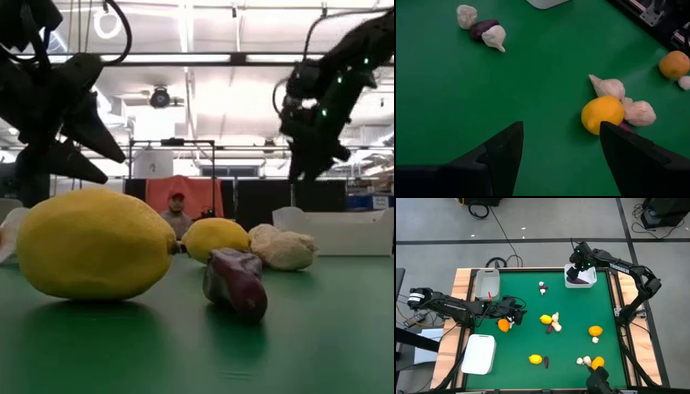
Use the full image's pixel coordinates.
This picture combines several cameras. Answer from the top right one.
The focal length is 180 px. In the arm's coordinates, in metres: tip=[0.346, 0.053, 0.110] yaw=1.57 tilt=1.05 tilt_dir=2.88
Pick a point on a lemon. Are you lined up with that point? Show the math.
Lemon: at (602, 113)
Spot straight below the gripper: (517, 173)
Offset right in the picture ≈ 0.088 m
Offset up in the picture ≈ 0.067 m
Picture right, in the arm's axes = (cos(yaw), sin(yaw)) = (cos(1.57), sin(1.57)) = (0.001, 1.000)
Picture up, in the arm's axes = (-sin(yaw), cos(yaw)) = (-1.000, 0.001)
Move = offset right × picture right + offset up × picture up = 0.088 × (0.001, 1.000) + 0.067 × (-1.000, 0.001) = (-0.067, 0.088) m
Target = tip + move = (0.346, 0.053) + (-0.067, 0.088) = (0.279, 0.141) m
Length of the move = √((-0.067)² + 0.088²) = 0.111 m
Lined up (within 0.02 m)? 0.111 ≥ 0.02, so no
